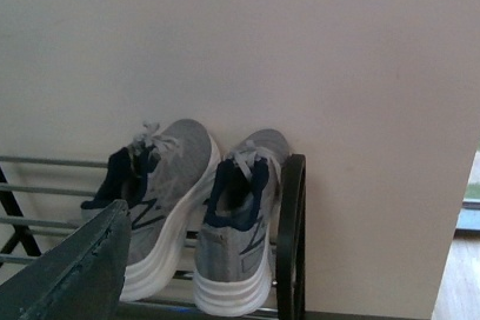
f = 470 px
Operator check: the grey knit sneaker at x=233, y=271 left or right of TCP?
Left, I think.

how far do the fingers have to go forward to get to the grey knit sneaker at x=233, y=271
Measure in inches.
10.1 inches along the approach axis.

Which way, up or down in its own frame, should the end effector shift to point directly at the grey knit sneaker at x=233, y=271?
Move the gripper down.

